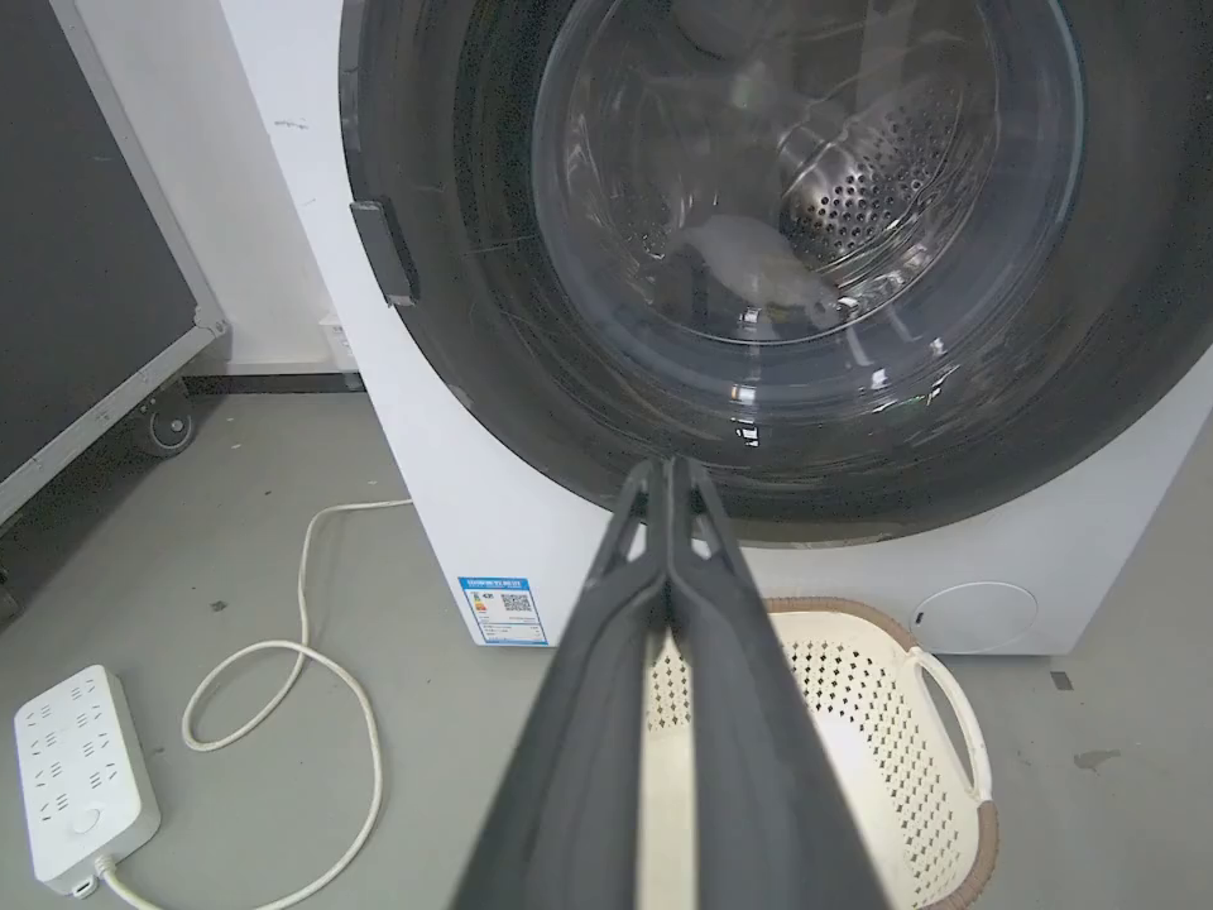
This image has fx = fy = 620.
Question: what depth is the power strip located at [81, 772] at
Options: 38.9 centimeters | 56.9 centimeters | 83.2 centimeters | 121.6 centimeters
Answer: 56.9 centimeters

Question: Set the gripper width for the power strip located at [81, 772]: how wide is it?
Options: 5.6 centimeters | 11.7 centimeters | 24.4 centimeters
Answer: 11.7 centimeters

